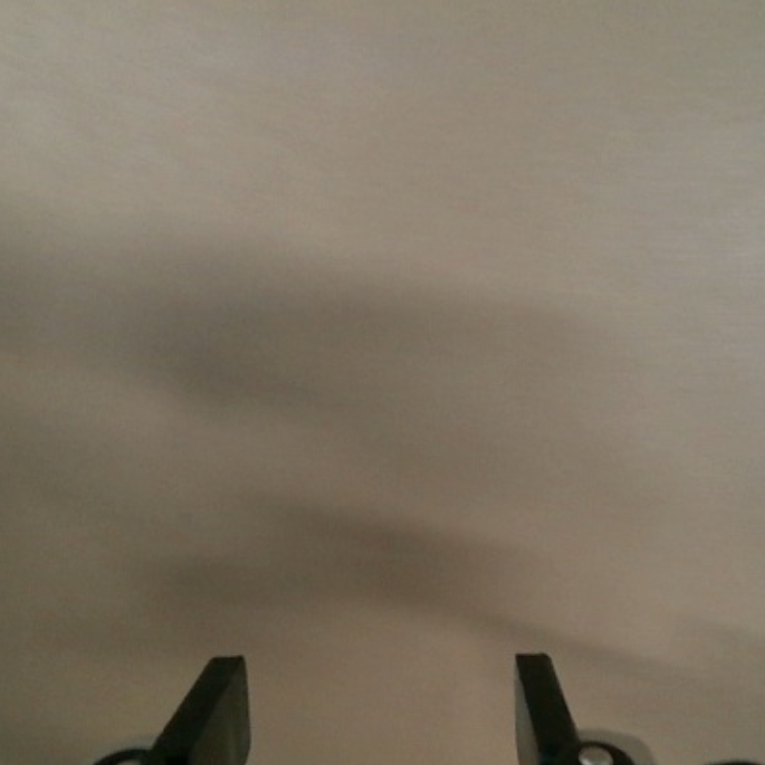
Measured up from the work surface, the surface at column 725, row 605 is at 0.0 cm.
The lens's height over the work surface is 21.4 cm.
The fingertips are 6.6 cm off the work surface.
